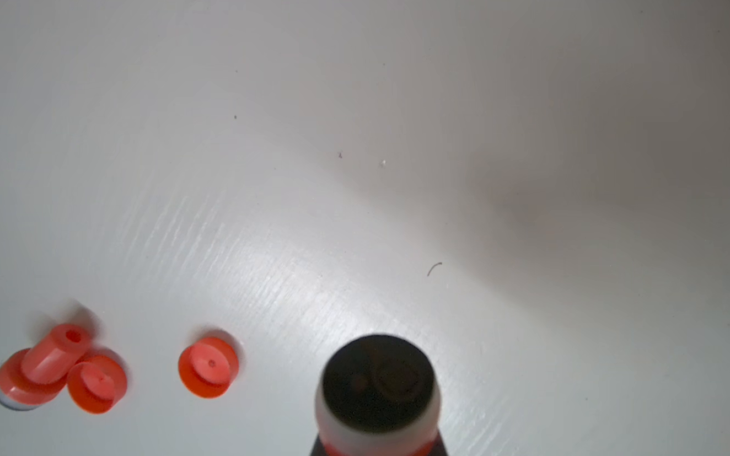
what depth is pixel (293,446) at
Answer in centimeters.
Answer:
I'd say 18.3 cm.
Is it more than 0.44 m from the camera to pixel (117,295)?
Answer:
nope
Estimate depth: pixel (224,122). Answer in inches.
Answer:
6.2 in or so.
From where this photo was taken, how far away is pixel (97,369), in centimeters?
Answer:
18.6 cm, roughly.
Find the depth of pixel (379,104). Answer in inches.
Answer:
Looks like 5.8 in.
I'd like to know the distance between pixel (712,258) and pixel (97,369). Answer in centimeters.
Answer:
roughly 27.7 cm
